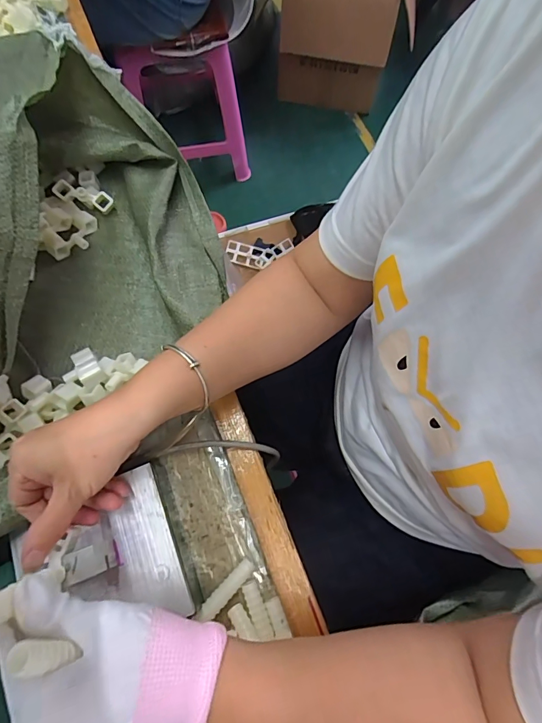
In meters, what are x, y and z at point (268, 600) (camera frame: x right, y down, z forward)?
(-0.002, 0.208, 0.374)

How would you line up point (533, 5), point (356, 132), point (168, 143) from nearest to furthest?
point (533, 5) → point (168, 143) → point (356, 132)

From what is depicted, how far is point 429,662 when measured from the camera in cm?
27.7

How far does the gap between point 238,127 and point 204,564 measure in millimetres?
1248

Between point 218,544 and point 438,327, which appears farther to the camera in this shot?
point 218,544

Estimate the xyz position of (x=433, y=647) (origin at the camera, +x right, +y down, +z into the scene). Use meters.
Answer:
(0.111, 0.193, 0.289)

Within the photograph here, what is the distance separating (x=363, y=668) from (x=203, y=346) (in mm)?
242

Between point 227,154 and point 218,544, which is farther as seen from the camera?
point 227,154

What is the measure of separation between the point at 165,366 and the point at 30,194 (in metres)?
0.179

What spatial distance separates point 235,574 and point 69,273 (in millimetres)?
366

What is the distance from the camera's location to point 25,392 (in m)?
0.408

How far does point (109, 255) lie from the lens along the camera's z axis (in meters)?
0.483

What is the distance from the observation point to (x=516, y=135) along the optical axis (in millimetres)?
196

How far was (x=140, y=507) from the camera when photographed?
1.152 feet

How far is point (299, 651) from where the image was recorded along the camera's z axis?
278mm

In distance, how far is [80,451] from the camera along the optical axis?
0.944 feet

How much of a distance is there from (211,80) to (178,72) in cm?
15.0

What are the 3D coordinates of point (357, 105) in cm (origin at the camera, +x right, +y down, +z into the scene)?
(32.4, -96.0, 147.4)

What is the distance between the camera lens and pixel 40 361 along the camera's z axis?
440 millimetres

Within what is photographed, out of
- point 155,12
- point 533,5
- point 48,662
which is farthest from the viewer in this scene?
point 155,12

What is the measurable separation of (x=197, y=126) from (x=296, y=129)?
0.476m

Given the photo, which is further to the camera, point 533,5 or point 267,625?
point 267,625

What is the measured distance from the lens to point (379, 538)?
45.4 centimetres
